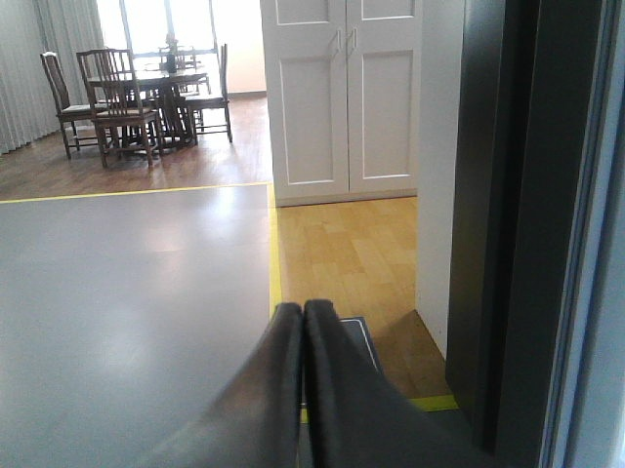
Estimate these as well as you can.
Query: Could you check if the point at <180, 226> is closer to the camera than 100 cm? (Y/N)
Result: N
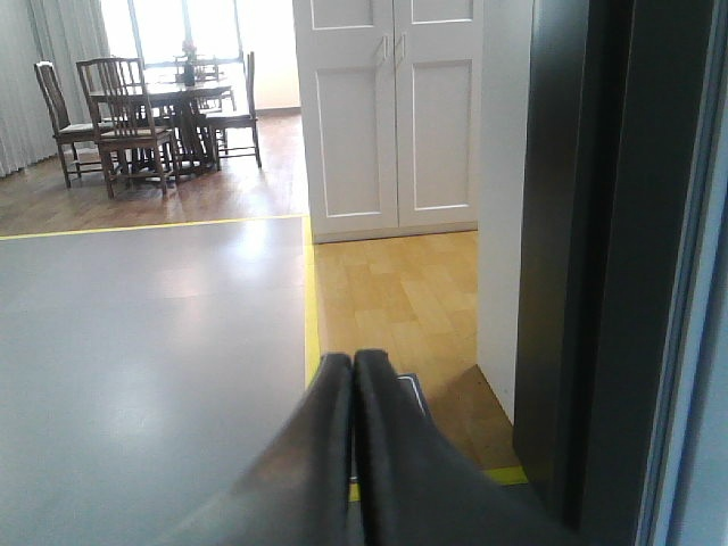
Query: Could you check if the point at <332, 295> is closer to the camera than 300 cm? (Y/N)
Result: Y
